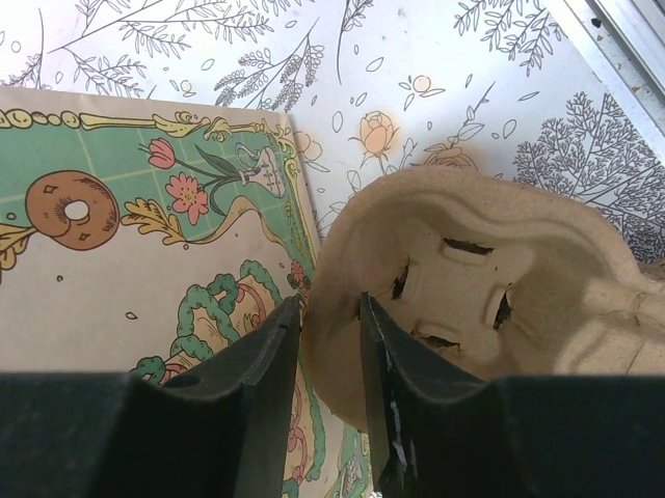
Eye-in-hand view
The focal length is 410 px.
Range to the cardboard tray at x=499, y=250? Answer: ~17.1 cm
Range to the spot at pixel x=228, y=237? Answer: ~13.4 cm
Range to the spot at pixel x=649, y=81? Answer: ~16.9 cm
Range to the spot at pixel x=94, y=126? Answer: ~10.2 cm
